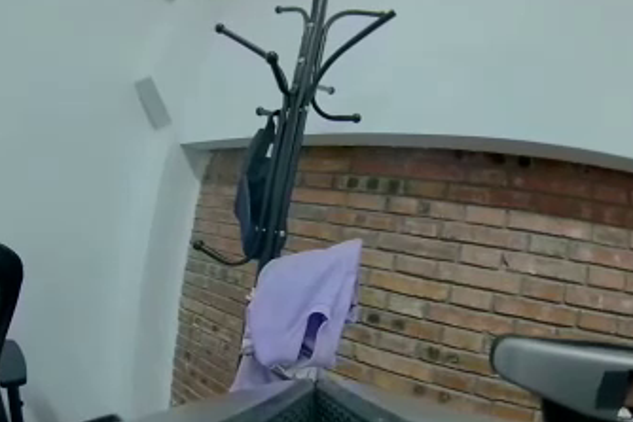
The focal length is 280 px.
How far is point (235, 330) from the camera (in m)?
1.073
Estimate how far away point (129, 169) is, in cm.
108.2
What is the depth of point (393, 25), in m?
0.741
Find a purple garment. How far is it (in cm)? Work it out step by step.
Location: (304, 299)
Endpoints: (248, 305), (343, 324)
Apparent size = sqrt((343 - 248)^2 + (324 - 305)^2) = 97 px
Physical size: about 12.7 cm
Depth = focal length * physical size / apparent size = 280 * 12.7 / 97 = 36.7 cm
